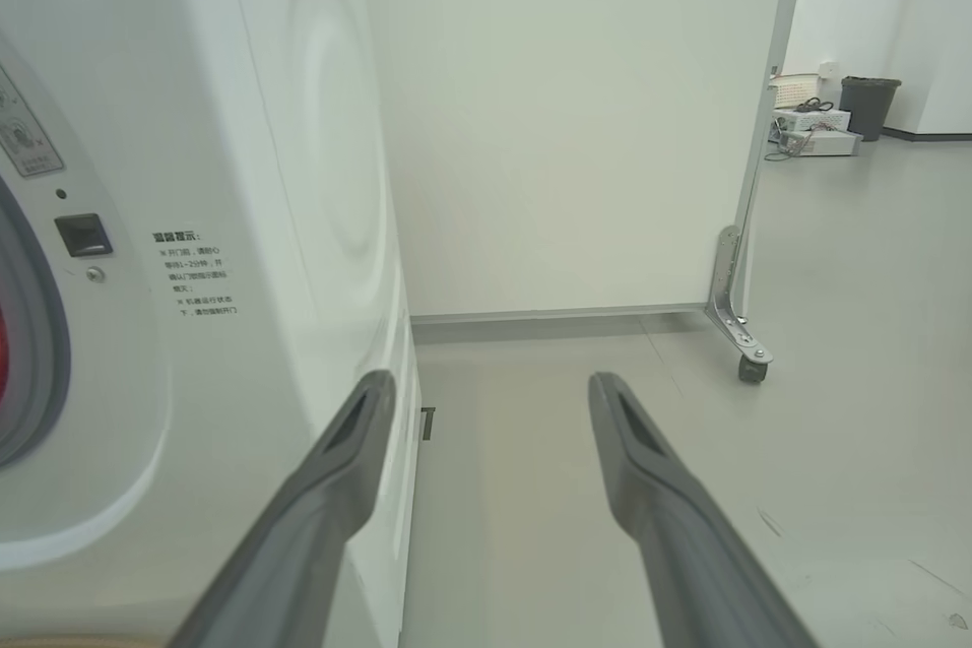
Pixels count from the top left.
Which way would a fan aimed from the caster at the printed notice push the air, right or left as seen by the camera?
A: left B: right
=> A
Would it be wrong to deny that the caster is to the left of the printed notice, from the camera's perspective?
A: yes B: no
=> B
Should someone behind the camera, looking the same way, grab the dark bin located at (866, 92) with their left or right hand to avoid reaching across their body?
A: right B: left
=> A
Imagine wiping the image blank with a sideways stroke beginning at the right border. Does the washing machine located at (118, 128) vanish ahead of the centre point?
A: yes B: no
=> B
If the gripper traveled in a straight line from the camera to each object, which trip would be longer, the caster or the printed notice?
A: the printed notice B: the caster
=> B
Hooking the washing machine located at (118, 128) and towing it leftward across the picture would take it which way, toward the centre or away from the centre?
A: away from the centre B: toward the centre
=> A
